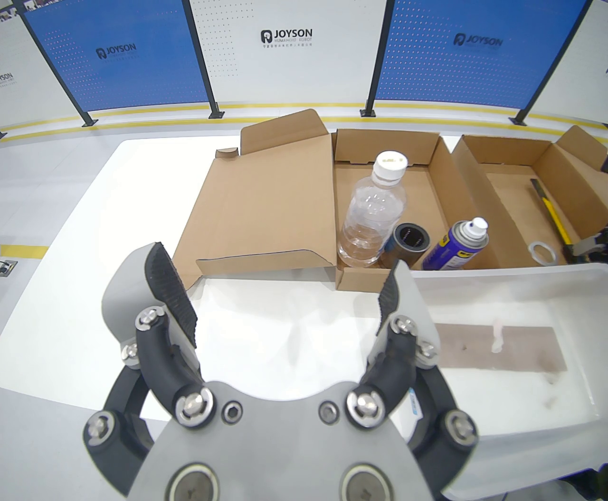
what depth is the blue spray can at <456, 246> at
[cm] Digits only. 28.3
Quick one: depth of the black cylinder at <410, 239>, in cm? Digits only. 32.2
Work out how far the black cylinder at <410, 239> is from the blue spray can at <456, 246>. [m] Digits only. 0.057
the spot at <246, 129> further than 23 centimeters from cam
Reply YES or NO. YES
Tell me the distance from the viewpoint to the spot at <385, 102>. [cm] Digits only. 209.6
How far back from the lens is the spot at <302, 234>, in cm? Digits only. 33.8
